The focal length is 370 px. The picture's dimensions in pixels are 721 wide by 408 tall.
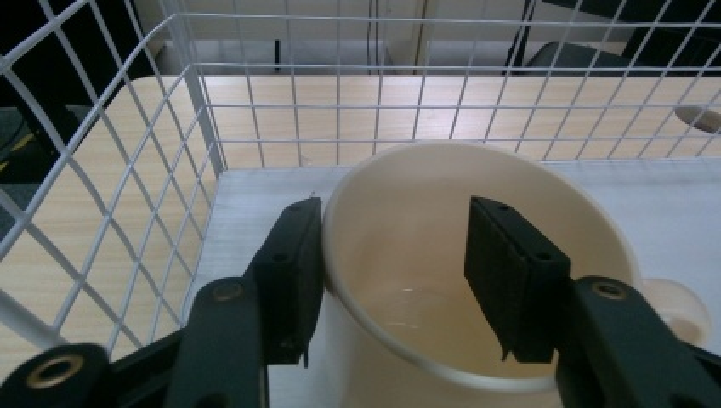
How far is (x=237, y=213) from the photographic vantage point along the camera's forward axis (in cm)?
22.4

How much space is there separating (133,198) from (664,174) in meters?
0.380

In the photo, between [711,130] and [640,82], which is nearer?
[711,130]

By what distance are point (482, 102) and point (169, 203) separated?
0.279 m

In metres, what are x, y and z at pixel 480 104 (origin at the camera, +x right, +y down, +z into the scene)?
(0.114, -0.093, 0.344)

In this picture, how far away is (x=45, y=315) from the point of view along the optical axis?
0.187 meters

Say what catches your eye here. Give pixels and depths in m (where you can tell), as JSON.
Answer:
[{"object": "basket", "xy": [204, 128], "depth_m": 0.226}, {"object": "mug", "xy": [408, 281]}]

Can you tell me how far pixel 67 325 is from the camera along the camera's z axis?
0.183m

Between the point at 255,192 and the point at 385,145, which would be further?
the point at 385,145

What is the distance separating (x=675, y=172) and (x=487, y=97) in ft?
0.525

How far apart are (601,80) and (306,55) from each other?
141.2 cm

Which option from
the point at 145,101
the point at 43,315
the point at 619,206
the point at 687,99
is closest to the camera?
the point at 43,315

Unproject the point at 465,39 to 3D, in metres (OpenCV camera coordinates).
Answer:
(0.491, -0.756, 1.695)

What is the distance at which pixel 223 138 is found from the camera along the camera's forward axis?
29.2 centimetres

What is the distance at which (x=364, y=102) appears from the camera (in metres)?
0.341

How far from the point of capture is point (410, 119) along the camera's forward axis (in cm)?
32.3

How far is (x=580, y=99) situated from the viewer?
359mm

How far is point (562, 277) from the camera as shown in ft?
0.236
